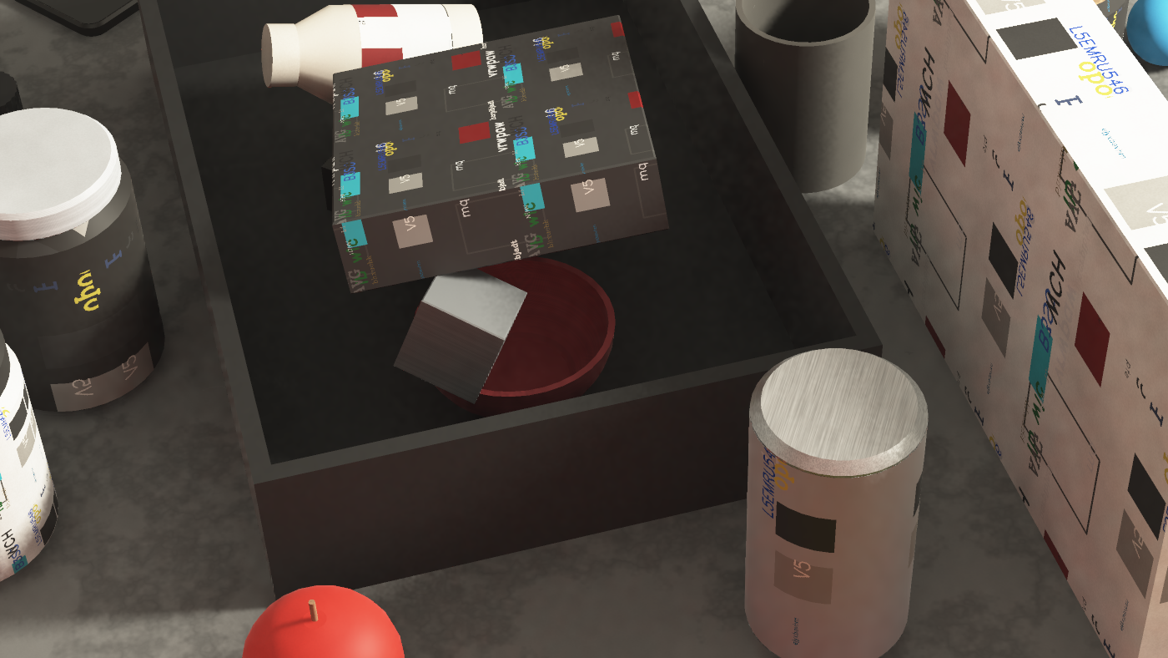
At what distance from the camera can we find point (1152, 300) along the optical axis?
0.812 metres

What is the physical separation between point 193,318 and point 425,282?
0.109m

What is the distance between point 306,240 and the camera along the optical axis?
111.6 centimetres

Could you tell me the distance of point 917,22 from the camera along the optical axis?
0.989 meters

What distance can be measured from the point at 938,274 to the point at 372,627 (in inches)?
12.28

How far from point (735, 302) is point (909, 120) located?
119 mm

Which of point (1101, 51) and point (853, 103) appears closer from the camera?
point (1101, 51)

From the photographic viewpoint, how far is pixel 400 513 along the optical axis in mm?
939

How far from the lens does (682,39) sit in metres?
1.137

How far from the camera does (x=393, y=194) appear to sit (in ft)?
3.172

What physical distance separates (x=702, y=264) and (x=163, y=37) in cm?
28.1

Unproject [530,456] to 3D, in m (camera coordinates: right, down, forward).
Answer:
(-0.022, 0.051, 0.937)

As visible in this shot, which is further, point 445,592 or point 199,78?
point 199,78

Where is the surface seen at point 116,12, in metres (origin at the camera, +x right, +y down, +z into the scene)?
(-0.251, -0.169, 1.246)

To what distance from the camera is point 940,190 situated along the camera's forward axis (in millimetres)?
1005

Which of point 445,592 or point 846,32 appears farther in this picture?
point 846,32

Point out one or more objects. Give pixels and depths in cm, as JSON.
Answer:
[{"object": "box", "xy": [490, 155], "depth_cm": 98.0}, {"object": "bottle", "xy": [360, 41], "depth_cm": 109.9}]

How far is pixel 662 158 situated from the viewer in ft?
3.777
